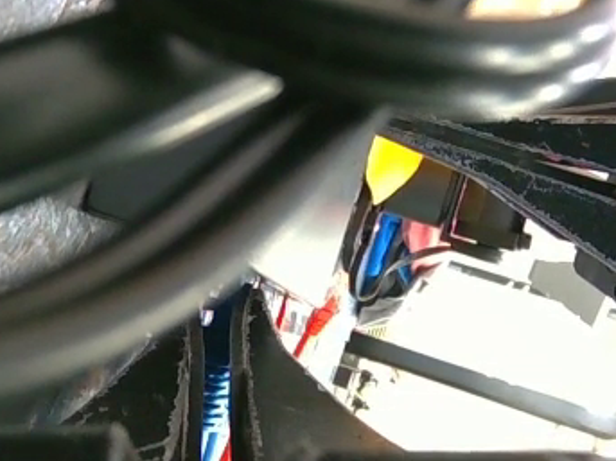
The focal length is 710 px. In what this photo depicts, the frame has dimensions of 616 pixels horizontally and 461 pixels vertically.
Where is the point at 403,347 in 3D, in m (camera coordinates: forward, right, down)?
(4.782, 0.617, 0.770)

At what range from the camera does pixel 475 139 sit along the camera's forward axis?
0.608 feet

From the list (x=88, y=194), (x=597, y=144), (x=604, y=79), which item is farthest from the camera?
(x=604, y=79)

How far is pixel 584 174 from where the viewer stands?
179mm

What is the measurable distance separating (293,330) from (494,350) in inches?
172.53

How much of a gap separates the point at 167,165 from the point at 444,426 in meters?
4.831

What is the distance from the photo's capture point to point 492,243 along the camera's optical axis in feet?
1.943

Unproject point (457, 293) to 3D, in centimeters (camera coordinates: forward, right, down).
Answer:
(472.3, 95.4, 40.5)

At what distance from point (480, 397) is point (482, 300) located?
608 millimetres

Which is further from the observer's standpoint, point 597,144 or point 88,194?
point 597,144

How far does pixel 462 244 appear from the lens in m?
0.616

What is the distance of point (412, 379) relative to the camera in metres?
4.827

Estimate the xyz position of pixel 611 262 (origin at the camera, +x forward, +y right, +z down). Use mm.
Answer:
(171, 70, 7)

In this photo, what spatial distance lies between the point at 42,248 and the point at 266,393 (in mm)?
36

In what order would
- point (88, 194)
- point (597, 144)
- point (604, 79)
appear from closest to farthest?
point (88, 194) → point (597, 144) → point (604, 79)

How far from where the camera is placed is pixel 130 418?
0.262ft

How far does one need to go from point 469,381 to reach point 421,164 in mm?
4199

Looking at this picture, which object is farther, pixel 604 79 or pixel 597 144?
pixel 604 79

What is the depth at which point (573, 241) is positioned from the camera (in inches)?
6.93

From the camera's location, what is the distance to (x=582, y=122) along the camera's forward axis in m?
0.174

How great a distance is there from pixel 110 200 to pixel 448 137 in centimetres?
11.1

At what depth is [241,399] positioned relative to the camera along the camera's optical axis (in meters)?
0.089

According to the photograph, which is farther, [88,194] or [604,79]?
[604,79]
